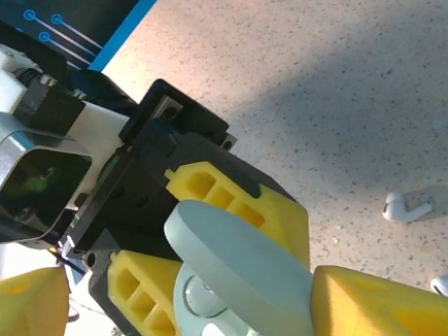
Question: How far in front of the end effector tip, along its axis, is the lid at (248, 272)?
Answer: 7 mm

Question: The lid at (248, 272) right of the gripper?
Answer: Yes

